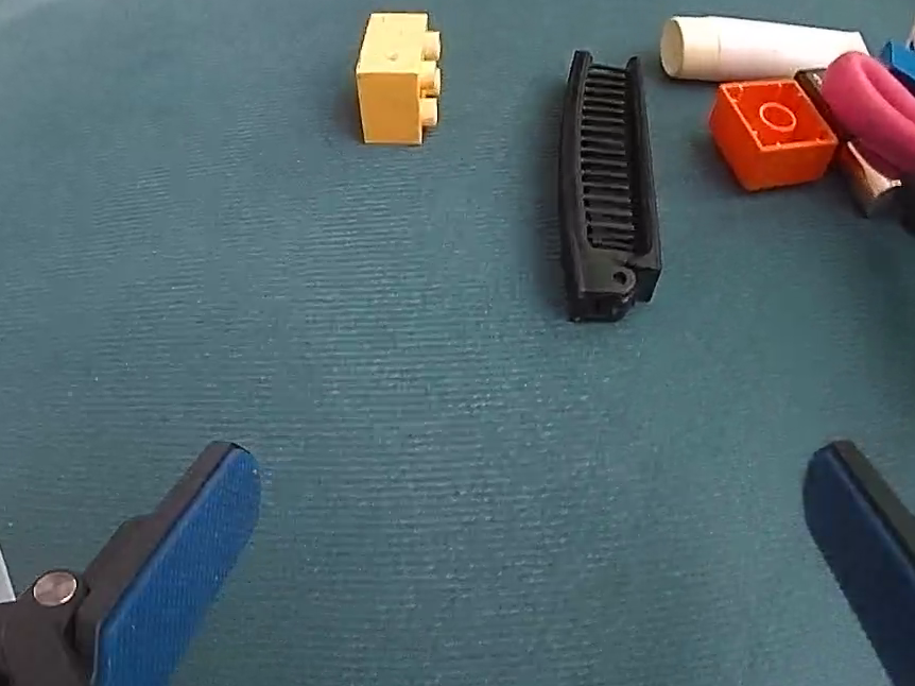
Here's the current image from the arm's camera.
### Is it untrue that the yellow brick at 398,78 is not right of the white tube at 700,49?
no

### To lose sight of the white tube as quickly as possible by panning, which way should the camera go, right or left?
left

### Is the strip of image to the left of the black comb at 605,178 narrower than the strip to its right?
no

### If the robot finishes with the yellow brick at 398,78 and moves on to the black comb, is its sideways motion in the image to the right or left?
right

